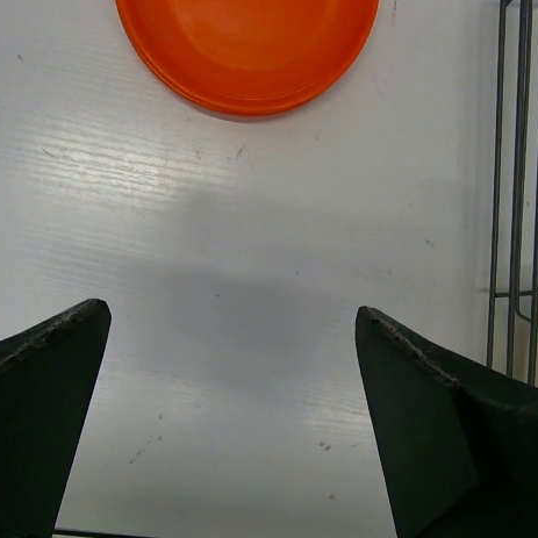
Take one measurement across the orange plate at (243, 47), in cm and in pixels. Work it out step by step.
Real size ~ 13.2 cm
Opposite edges: (135, 48), (360, 48)
Apparent size = 360 - 135 = 225 px
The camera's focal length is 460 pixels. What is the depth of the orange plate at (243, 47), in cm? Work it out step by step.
Distance = focal length * real size / apparent size = 460 * 13.2 / 225 = 27.0 cm
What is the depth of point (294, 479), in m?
0.322
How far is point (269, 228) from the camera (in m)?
0.296
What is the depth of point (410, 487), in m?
0.098
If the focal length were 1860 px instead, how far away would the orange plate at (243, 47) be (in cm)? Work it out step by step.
Distance = focal length * real size / apparent size = 1860 * 13.2 / 225 = 109.1 cm
